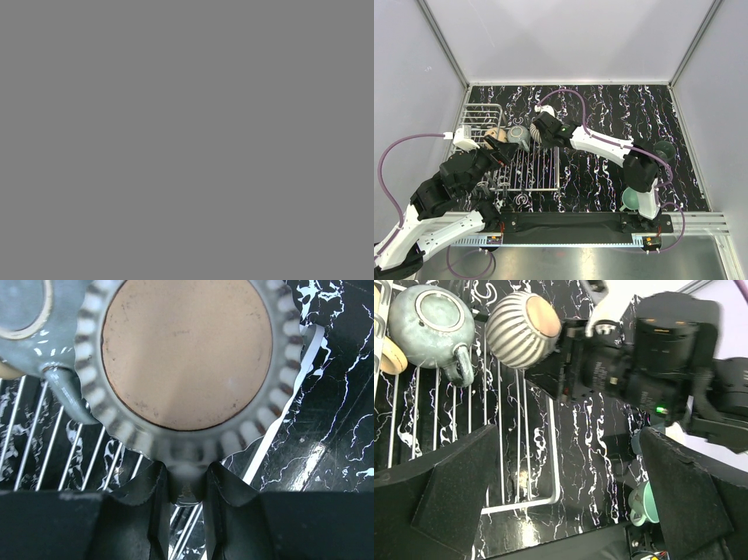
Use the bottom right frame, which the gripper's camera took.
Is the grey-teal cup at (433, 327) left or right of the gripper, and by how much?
left: 16.0cm
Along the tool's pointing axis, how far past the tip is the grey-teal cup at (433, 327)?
about 17.7cm
